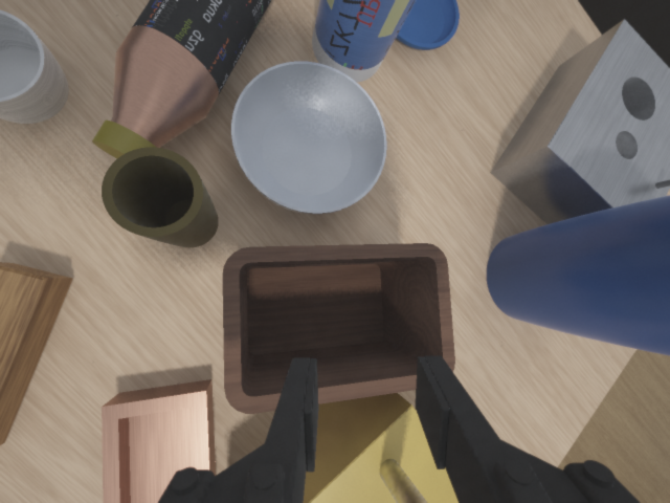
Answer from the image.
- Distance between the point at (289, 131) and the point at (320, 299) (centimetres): 12.2 cm
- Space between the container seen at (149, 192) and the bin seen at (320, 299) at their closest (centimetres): 2.3 cm
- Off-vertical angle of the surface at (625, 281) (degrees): 1 deg
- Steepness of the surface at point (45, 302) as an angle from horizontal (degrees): 90 deg
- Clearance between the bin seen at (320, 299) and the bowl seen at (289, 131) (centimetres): 2.6 cm
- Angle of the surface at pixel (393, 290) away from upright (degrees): 0 deg
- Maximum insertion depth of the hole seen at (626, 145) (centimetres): 0.9 cm
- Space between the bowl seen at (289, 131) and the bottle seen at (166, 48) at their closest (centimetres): 1.3 cm
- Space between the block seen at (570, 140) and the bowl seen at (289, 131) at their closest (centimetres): 10.8 cm
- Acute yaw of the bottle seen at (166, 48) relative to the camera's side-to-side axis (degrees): 66 deg
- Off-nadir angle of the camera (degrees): 15 deg
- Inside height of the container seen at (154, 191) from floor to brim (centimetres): 6.8 cm
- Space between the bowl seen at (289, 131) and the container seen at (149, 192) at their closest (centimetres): 2.5 cm
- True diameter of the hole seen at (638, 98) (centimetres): 3.5 cm
